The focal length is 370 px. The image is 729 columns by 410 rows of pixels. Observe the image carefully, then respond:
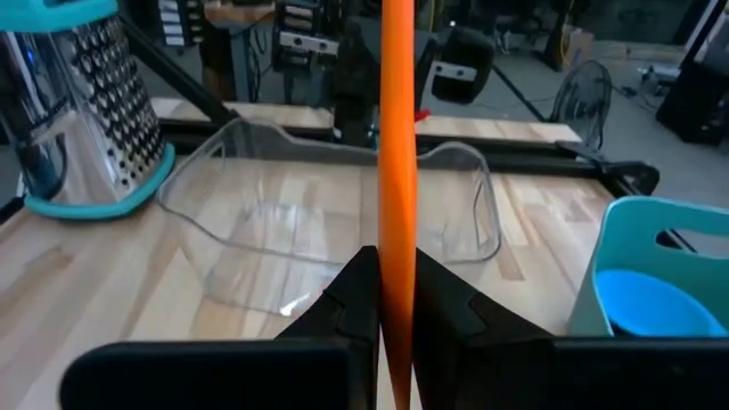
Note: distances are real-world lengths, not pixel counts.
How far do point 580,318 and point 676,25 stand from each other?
16.714 ft

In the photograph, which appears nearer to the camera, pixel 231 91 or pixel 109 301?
pixel 109 301

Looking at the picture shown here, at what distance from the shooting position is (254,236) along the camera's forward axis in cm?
38.8

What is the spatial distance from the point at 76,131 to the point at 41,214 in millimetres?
117

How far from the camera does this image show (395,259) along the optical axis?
7.8 cm

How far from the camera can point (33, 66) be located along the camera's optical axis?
30.4 centimetres

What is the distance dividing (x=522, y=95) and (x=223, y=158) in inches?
123.94

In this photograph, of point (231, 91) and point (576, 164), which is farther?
point (231, 91)

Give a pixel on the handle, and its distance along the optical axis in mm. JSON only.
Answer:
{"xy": [398, 149], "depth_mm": 79}

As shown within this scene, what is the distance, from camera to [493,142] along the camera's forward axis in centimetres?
56.3

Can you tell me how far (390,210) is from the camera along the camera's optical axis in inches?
3.10

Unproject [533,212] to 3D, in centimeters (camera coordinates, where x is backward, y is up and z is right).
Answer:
(-45.8, -1.2, 21.2)

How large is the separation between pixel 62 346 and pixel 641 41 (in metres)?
5.232

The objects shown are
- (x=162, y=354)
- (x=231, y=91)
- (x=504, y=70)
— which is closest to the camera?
(x=162, y=354)

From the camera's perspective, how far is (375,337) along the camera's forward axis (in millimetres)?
62

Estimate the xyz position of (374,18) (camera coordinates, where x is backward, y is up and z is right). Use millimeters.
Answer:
(-280, 140, 9)

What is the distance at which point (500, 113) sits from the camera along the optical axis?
2.712 meters

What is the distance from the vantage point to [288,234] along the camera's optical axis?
39.6 cm
